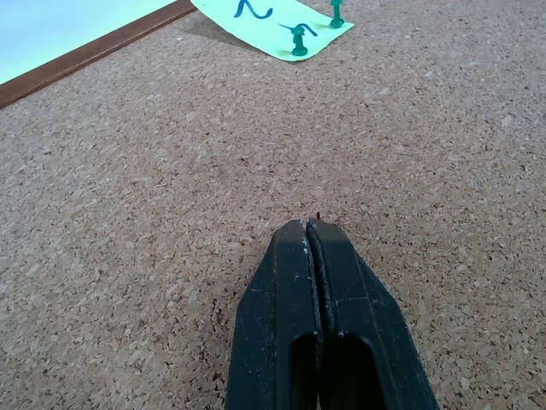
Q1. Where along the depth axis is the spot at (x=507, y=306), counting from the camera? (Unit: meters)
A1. About 0.093 m.

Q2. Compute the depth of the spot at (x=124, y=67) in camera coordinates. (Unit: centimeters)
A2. Around 17.6 cm.

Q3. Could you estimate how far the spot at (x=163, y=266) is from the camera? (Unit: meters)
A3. It's roughly 0.106 m from the lens.

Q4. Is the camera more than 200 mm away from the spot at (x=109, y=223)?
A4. Nope

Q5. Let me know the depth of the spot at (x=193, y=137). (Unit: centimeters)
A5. Somewhere near 14.0 cm.

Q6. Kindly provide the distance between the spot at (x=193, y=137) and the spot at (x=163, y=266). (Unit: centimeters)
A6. Straight line: 5.8 cm.

